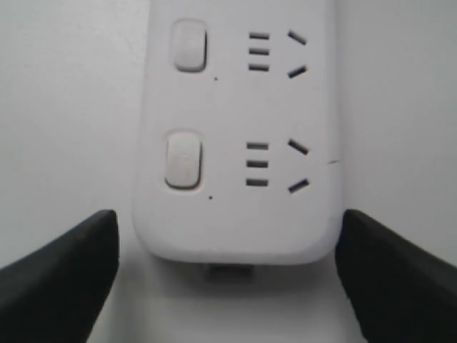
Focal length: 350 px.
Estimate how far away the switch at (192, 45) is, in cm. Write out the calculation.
Actual size ≈ 1.2 cm
Opposite edges: (171, 45), (206, 45)
Apparent size = 206 - 171 = 35 px
Distance from the camera = focal length · actual size / apparent size = 350 · 1.2 / 35 = 12.0 cm
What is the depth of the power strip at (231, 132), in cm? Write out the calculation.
Actual size ≈ 6.9 cm
Opposite edges: (141, 132), (337, 132)
Apparent size = 337 - 141 = 196 px
Distance from the camera = focal length · actual size / apparent size = 350 · 6.9 / 196 = 12.3 cm
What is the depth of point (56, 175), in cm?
13.9
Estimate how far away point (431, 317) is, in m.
0.071
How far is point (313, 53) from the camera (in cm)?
13.2
